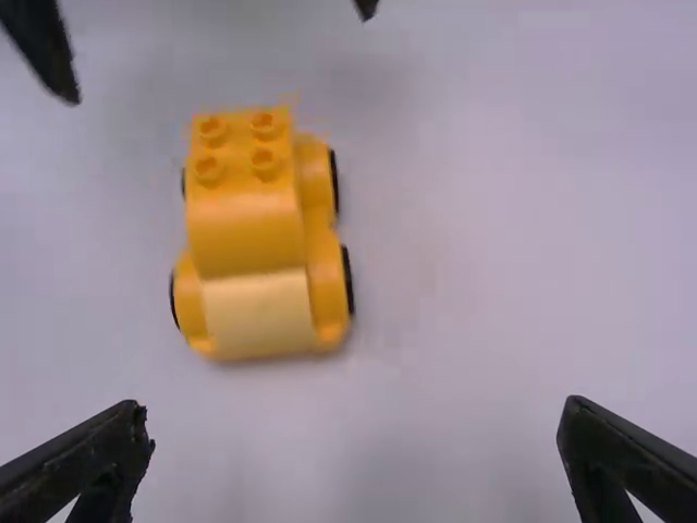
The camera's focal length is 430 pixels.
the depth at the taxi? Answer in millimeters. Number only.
126
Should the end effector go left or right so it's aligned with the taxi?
left
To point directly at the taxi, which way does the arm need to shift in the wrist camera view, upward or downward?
up
